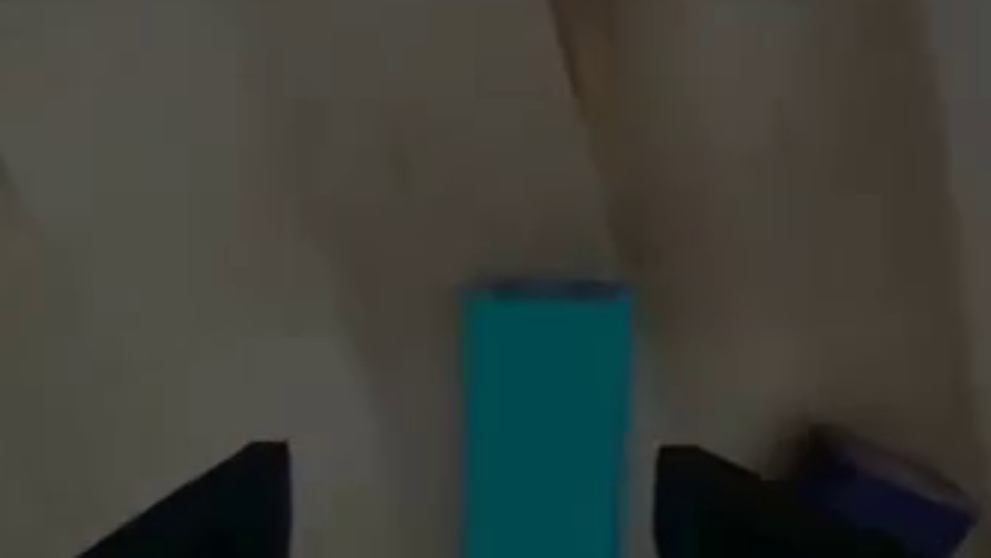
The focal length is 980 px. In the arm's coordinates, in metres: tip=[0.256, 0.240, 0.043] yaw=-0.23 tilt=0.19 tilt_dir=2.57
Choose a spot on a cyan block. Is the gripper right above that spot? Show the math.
Cyan block: pixel (544, 505)
Where the gripper would land: (501, 360)
Error right in the image ≈ 0.007 m
Error up in the image ≈ -0.023 m
Image right, in the arm's axes = (cos(yaw), sin(yaw)) = (cos(-0.23), sin(-0.23)) = (0.974, -0.228)
Image up, in the arm's axes = (-sin(yaw), cos(yaw)) = (0.228, 0.974)
Move = error right × image right + error up × image up = 0.007 × (0.974, -0.228) + (-0.023) × (0.228, 0.974) = (0.002, -0.024) m
Goal = tip + move = (0.256, 0.240) + (0.002, -0.024) = (0.258, 0.216) m
Distance to move = √(0.002² + (-0.024)²) = 0.024 m
Lined up (within 0.02 m)? 0.024 ≥ 0.02, so no
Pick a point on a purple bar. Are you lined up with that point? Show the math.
Purple bar: pixel (882, 496)
Where the gripper would land: (501, 360)
Error right in the image ≈ 0.057 m
Error up in the image ≈ -0.019 m
Image right, in the arm's axes = (cos(yaw), sin(yaw)) = (cos(-0.23), sin(-0.23)) = (0.974, -0.228)
Image up, in the arm's axes = (-sin(yaw), cos(yaw)) = (0.228, 0.974)
Move = error right × image right + error up × image up = 0.057 × (0.974, -0.228) + (-0.019) × (0.228, 0.974) = (0.051, -0.032) m
Goal = tip + move = (0.256, 0.240) + (0.051, -0.032) = (0.307, 0.208) m
Distance to move = √(0.051² + (-0.032)²) = 0.060 m
Lined up (within 0.02 m)? 0.060 ≥ 0.02, so no
